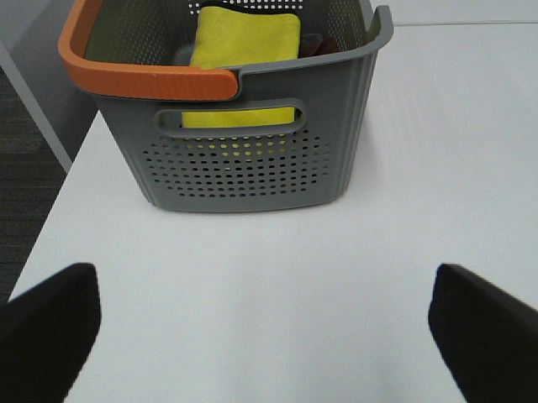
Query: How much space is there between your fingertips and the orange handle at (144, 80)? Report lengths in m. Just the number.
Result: 0.214
